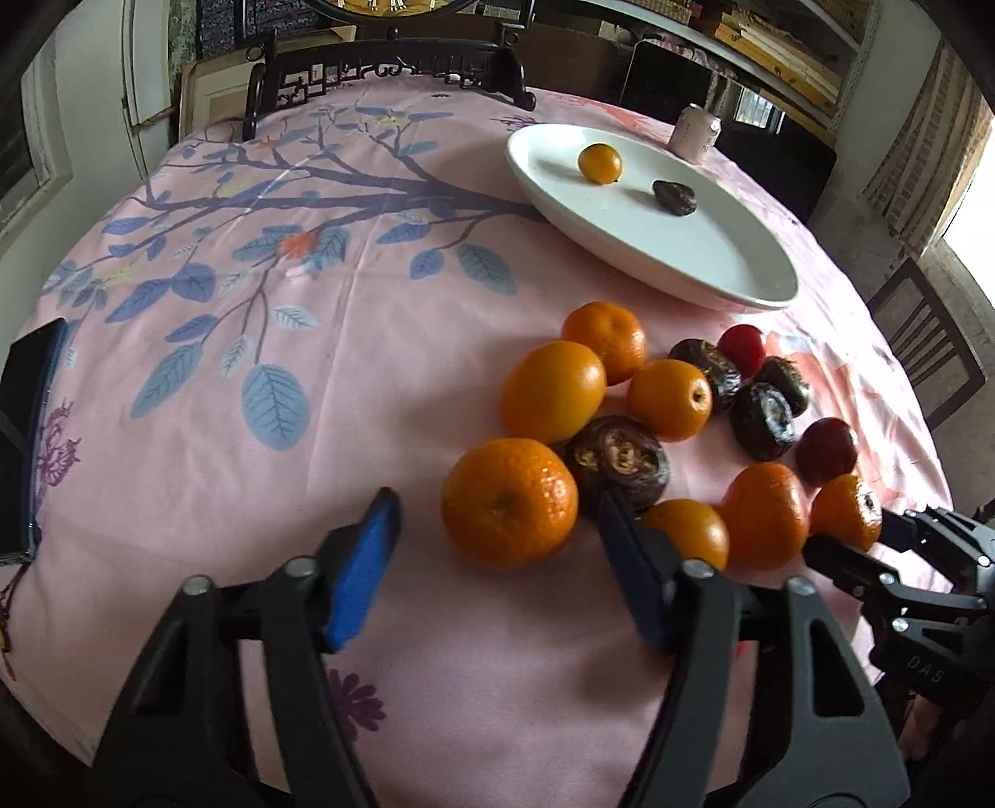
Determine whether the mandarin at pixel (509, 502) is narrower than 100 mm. yes
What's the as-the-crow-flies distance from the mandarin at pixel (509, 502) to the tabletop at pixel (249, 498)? around 93 mm
